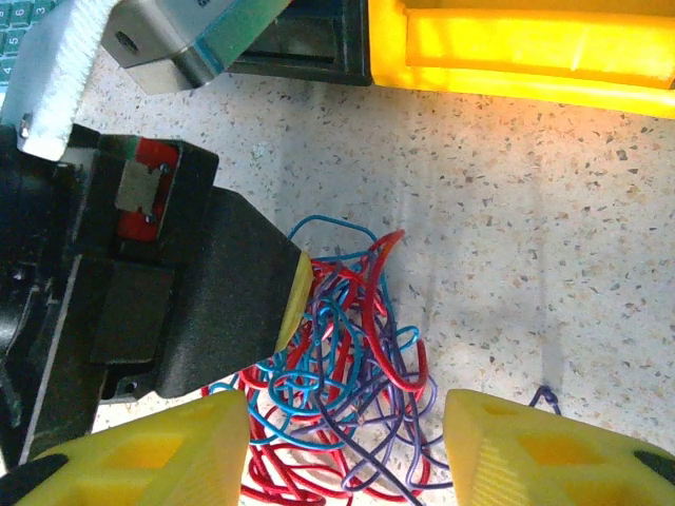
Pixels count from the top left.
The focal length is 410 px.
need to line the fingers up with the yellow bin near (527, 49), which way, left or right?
right

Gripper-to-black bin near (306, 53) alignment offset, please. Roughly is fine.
2cm left and 7cm up

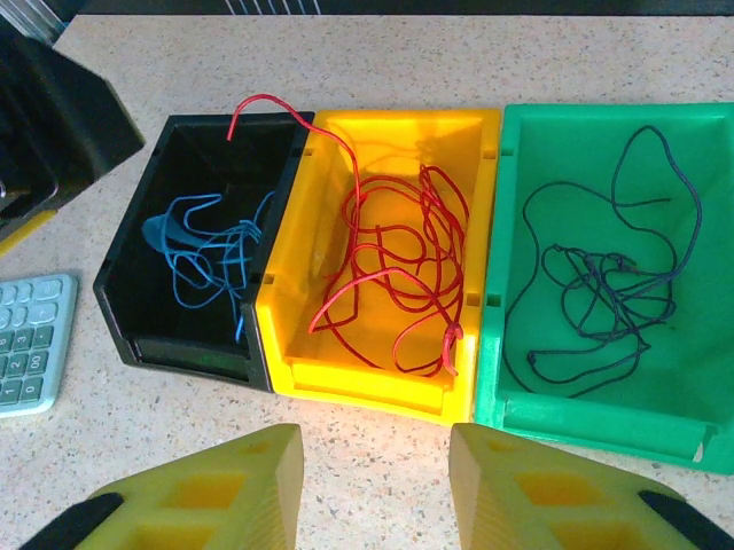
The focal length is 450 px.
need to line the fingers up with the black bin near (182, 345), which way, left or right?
left

